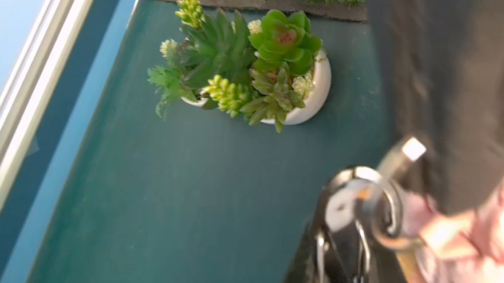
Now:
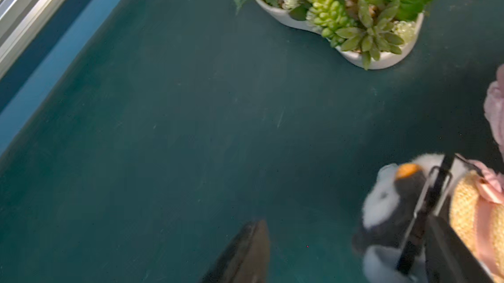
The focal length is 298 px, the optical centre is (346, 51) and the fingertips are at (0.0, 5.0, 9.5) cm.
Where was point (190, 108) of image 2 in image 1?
[159, 217]
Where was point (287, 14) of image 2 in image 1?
[205, 105]
